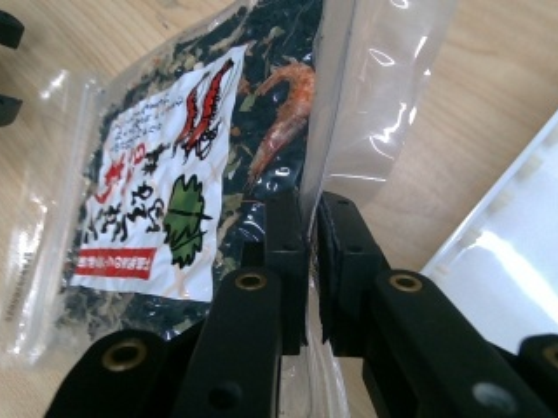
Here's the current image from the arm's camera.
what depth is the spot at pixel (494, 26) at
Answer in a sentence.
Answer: The depth is 23.2 cm.
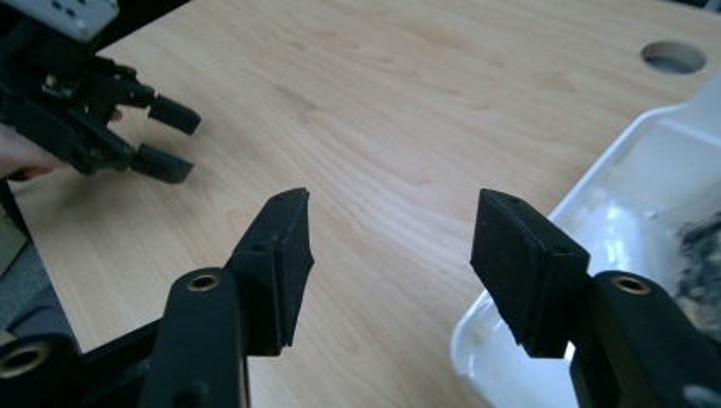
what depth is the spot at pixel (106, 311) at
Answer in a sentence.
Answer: The depth is 26.9 cm.
